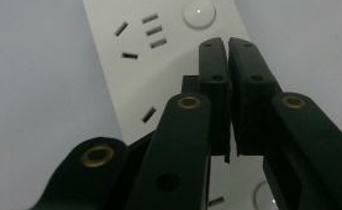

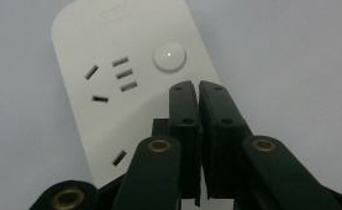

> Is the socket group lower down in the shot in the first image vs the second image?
No
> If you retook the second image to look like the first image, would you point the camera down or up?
Down
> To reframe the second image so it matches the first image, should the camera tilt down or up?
Down
